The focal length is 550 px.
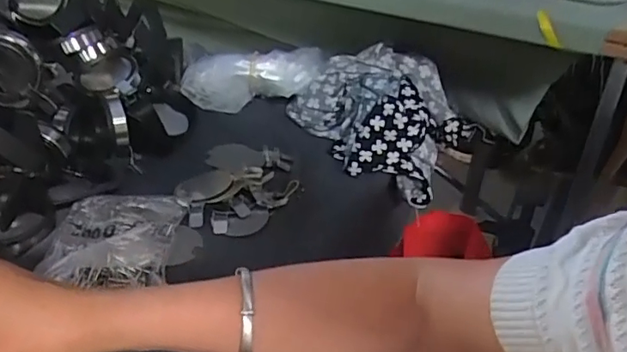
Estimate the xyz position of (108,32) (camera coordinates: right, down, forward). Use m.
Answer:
(-0.237, -0.166, 0.631)

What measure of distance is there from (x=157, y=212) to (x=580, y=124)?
3.326ft

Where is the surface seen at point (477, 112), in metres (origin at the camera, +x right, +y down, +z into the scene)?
(0.232, -0.091, 0.775)

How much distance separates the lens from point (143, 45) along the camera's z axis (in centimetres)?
65.2

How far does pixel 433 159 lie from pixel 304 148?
169mm

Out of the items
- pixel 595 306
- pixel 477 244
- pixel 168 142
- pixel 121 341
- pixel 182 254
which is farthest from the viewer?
pixel 477 244

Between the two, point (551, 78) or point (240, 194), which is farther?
point (551, 78)

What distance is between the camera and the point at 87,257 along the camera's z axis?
17.84 inches

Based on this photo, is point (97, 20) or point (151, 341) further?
point (97, 20)

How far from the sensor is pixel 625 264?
0.241m

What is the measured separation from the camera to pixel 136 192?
1.838 ft

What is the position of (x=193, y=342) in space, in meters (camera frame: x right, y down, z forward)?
(-0.076, 0.106, 0.347)

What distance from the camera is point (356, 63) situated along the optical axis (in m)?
0.715

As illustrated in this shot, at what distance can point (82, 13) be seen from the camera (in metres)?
0.587

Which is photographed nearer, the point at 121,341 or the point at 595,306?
the point at 595,306

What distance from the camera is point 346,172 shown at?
2.039 feet

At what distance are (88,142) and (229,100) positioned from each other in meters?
0.193

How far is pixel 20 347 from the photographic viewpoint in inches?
12.36

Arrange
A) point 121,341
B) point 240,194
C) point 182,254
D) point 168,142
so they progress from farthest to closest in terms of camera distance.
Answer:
point 168,142
point 240,194
point 182,254
point 121,341

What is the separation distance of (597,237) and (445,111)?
1.363ft

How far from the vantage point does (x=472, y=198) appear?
3.601ft

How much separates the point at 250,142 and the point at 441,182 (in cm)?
57.9

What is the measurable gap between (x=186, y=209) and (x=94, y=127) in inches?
6.38
